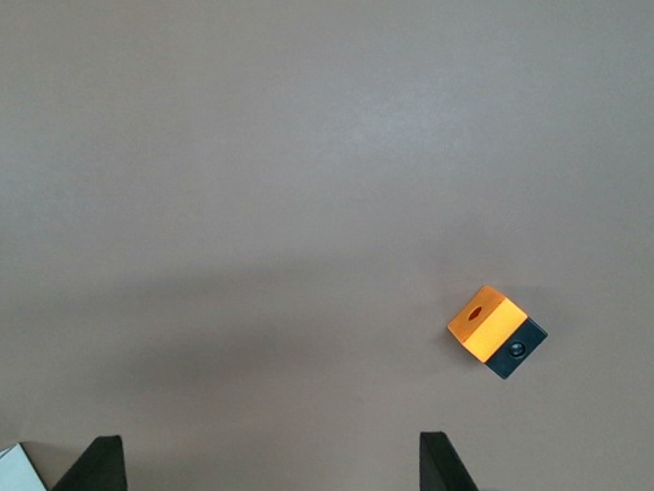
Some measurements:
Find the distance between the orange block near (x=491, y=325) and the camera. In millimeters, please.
559 mm
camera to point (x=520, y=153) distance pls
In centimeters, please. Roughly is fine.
61 cm
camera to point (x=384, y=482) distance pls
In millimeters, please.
661 mm
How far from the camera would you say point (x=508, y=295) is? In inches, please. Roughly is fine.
25 in
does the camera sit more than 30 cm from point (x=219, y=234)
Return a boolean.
true
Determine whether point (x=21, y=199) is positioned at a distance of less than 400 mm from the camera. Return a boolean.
false
